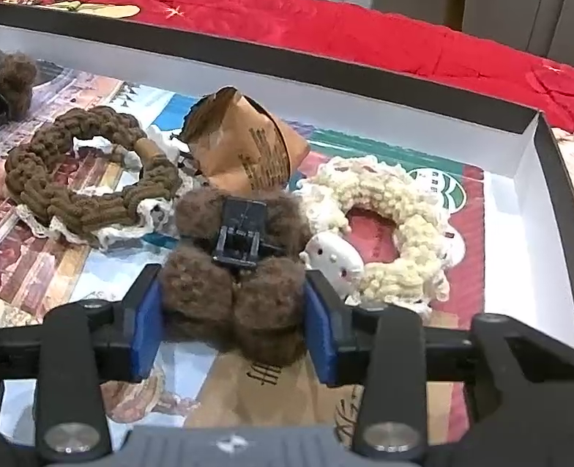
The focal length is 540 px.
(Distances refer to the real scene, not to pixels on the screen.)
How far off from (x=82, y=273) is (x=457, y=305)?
13.3 centimetres

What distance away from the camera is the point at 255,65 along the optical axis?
25.8 centimetres

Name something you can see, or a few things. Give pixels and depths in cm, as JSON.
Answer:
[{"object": "brown fuzzy hair clip", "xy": [236, 270], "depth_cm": 14.9}]

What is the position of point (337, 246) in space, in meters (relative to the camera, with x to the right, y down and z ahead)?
(0.017, 0.004, 0.179)

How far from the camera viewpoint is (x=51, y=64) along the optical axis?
0.274 metres

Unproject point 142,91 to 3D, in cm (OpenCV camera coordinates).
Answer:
(-7.4, -7.2, 26.6)

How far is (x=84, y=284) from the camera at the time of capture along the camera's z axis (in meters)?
0.177

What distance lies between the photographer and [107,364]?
0.303 feet

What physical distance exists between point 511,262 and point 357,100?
107 millimetres

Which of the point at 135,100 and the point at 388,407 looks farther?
the point at 135,100

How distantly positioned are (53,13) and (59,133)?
10.1 cm

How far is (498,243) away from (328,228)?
0.080m

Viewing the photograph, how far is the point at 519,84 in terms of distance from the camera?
36.0cm

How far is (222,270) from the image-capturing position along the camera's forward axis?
146 mm

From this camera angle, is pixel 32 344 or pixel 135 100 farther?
pixel 135 100

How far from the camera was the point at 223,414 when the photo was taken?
151 mm

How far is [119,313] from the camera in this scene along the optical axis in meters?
0.101

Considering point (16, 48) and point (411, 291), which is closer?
point (411, 291)
